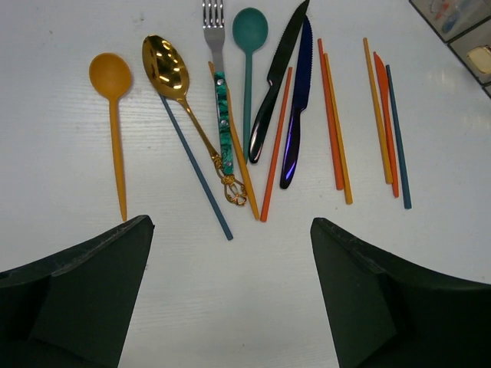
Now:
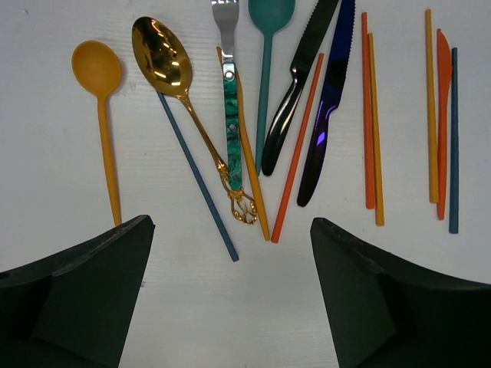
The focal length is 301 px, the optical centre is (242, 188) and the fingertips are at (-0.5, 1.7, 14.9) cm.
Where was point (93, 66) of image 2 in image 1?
[107, 73]
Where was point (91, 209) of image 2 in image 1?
[99, 199]
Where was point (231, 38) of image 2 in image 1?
[220, 54]
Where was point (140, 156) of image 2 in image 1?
[145, 150]
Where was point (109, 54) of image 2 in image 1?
[121, 64]
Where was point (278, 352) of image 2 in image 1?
[272, 328]
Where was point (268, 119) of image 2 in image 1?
[251, 118]
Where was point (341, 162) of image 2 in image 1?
[313, 152]
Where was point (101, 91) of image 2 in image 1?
[113, 95]
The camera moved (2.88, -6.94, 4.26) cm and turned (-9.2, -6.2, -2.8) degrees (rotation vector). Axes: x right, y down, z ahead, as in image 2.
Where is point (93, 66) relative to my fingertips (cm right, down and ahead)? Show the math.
Same point in image 1: (107, 73)
Lens distortion: small
With the camera's turn undone = (107, 73) rotated by (9.2, 6.2, 2.8) degrees = (143, 14)
Parallax in y = 14 - 66 = -52 px
Pixels from centre = 14 - 188 = -174 px
Depth = (focal length · move down - pixels from centre · move ahead) / parallax = (301 · (-6.94) - (-174) · 4.26) / (-52) = (-2088.94 - (-741.24)) / (-52) = -1347.7 / (-52) = 25.9 cm
Right of the camera ≈ -12.9 cm
Down from the camera ≈ -10.8 cm
From the fingertips = (right, down, depth) - fingertips = (-12.9, -10.8, 25.9) - (-0.5, 1.7, 14.9) = (-12.4, -12.5, 11.0) cm
Is that point where the fingertips would close? no
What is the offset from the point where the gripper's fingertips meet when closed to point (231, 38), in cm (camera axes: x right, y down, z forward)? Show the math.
Same point in image 1: (220, 54)
Lens distortion: small
With the camera's turn undone = (220, 54) rotated by (9.2, 6.2, 2.8) degrees = (261, -9)
Parallax in y = -9 - 38 = -47 px
Pixels from centre = -9 - 188 = -197 px
Depth = (focal length · move down - pixels from centre · move ahead) / parallax = (301 · (-6.94) - (-197) · 4.26) / (-47) = (-2088.94 - (-839.22)) / (-47) = -1249.72 / (-47) = 26.6 cm
Right of the camera ≈ -1.0 cm
Down from the camera ≈ -13.5 cm
From the fingertips = (right, down, depth) - fingertips = (-1.0, -13.5, 26.6) - (-0.5, 1.7, 14.9) = (-0.5, -15.2, 11.7) cm
Is that point where the fingertips would close? no
